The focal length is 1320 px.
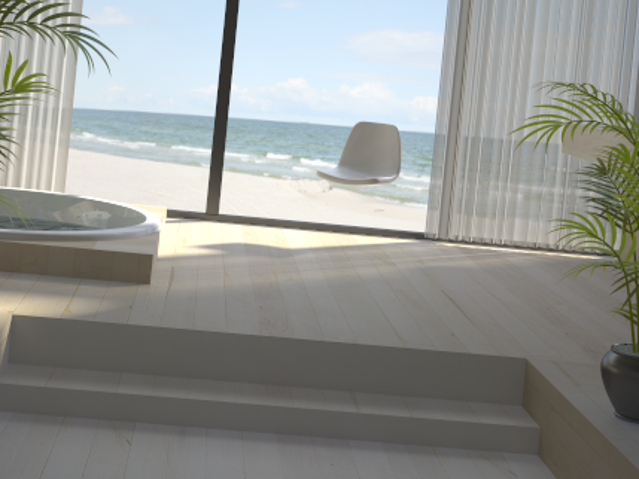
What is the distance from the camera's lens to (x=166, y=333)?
15.5 ft

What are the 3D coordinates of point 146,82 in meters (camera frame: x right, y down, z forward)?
(-2.33, -2.11, 17.61)

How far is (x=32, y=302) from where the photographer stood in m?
4.91

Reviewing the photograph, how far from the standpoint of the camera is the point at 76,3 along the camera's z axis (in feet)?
24.2

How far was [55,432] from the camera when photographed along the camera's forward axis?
429cm

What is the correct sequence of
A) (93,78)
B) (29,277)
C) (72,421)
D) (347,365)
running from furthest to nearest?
(93,78), (29,277), (347,365), (72,421)

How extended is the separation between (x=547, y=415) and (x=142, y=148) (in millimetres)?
13703

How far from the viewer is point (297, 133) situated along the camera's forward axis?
1792 centimetres

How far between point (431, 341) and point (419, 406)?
1.12 feet

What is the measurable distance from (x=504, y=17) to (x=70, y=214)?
8.86 ft

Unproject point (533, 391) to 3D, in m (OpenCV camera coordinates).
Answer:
(0.74, 0.52, 4.71)

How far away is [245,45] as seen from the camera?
1772 cm

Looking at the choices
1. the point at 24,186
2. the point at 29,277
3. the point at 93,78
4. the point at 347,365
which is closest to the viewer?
the point at 347,365

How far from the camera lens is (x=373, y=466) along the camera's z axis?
4291 mm

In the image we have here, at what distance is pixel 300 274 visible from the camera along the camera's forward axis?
20.2ft

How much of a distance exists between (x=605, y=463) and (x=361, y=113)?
558 inches

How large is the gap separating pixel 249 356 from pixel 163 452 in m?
0.66

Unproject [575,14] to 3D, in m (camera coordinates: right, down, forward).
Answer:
(1.49, -1.31, 7.60)

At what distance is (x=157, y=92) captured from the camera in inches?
695

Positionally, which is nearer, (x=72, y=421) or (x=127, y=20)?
(x=72, y=421)

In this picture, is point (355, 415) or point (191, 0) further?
point (191, 0)

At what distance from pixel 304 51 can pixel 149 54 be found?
82.6 inches
